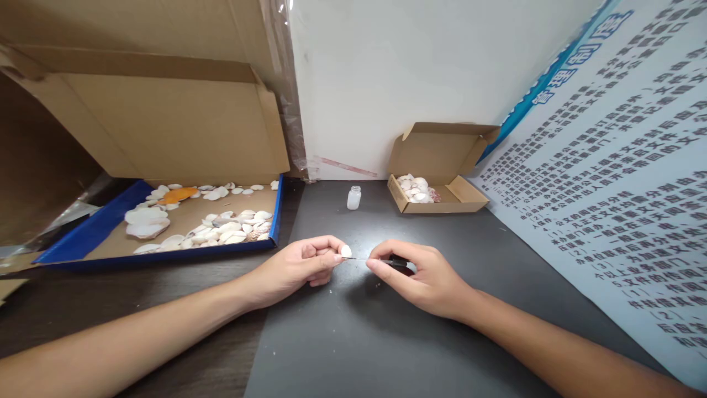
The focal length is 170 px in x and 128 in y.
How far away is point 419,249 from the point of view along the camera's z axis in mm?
182

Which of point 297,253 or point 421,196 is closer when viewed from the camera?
point 297,253

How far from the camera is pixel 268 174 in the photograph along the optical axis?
0.382m

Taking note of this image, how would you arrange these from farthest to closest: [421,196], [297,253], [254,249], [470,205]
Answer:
1. [470,205]
2. [421,196]
3. [254,249]
4. [297,253]

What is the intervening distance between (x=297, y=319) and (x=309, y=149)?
352 millimetres

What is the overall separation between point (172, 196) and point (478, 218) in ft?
2.028

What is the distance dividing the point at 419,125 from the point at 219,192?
1.374ft

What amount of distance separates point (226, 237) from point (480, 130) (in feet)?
1.609

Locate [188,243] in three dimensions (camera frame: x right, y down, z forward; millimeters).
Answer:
(-235, 90, 255)

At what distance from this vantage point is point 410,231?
318 mm

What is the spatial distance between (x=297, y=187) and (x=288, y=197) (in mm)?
44

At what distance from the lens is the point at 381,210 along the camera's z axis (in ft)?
1.181

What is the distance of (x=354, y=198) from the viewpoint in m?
0.329

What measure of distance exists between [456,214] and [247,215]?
416 mm

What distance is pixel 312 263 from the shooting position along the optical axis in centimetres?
17.9

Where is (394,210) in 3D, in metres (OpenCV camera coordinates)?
(0.097, 0.036, 0.364)

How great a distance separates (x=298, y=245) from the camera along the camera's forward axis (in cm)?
20.8

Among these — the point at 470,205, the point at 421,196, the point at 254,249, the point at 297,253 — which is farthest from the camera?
the point at 470,205

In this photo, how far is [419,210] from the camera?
1.165ft

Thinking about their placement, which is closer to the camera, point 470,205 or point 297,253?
point 297,253

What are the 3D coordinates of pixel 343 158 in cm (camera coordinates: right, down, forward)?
(-1.0, -11.2, 38.0)

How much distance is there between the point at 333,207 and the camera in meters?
0.358

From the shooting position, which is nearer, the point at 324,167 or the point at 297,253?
the point at 297,253
